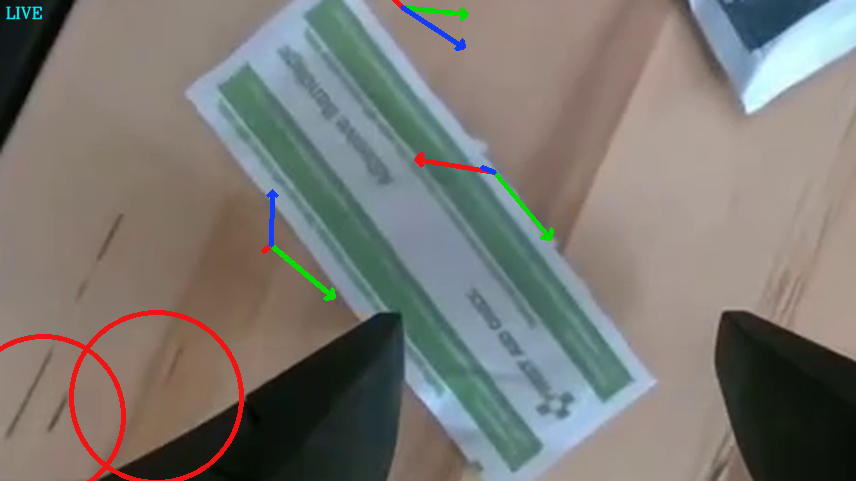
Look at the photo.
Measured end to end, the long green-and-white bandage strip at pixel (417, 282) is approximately 4 in.
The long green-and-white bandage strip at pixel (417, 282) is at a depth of 4 in.
